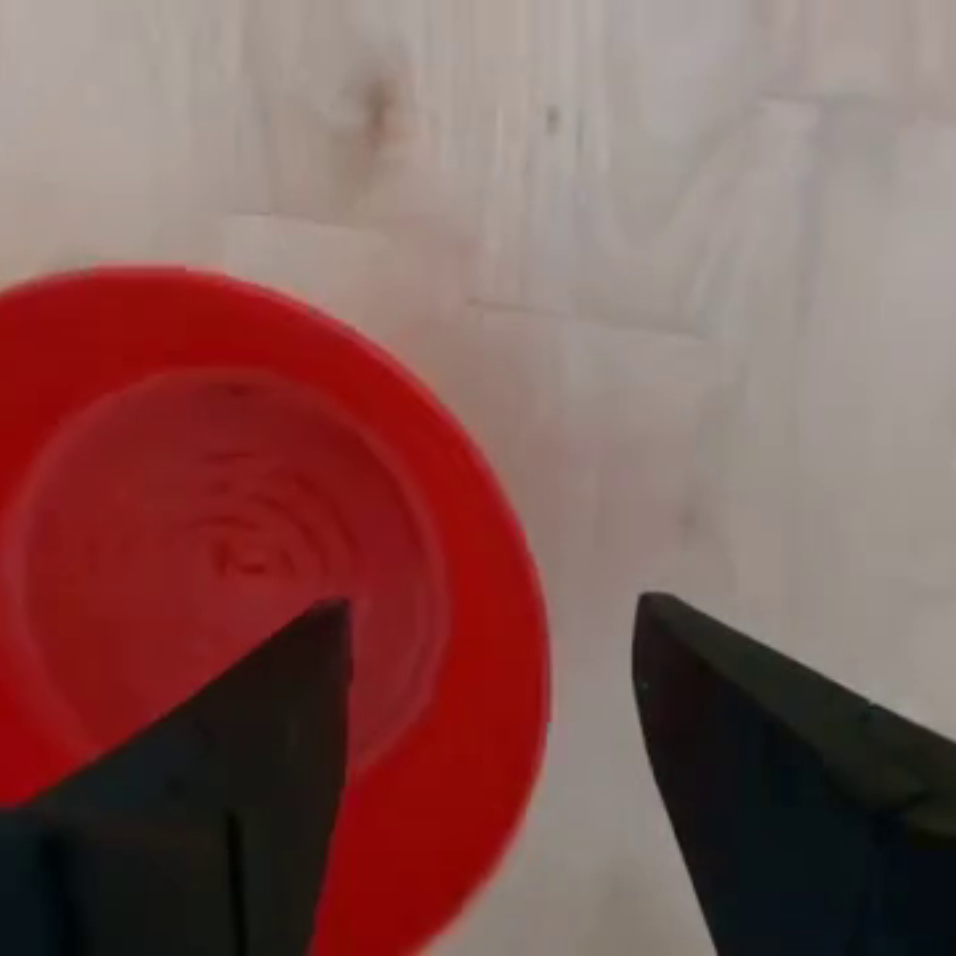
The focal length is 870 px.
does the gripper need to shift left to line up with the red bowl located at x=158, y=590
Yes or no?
Yes.
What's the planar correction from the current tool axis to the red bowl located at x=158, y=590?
5.9 cm left, 2.5 cm down.
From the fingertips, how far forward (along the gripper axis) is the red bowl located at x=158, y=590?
About 5.8 cm.
